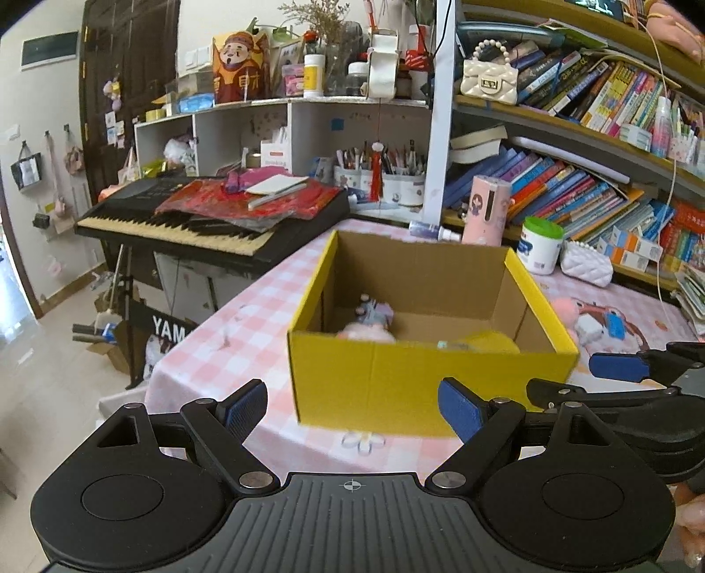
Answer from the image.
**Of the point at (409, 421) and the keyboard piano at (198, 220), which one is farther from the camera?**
keyboard piano at (198, 220)

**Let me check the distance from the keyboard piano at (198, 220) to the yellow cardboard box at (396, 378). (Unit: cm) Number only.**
60.4

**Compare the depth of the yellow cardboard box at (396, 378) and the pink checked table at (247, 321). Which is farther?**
pink checked table

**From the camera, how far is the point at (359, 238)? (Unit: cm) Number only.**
42.9

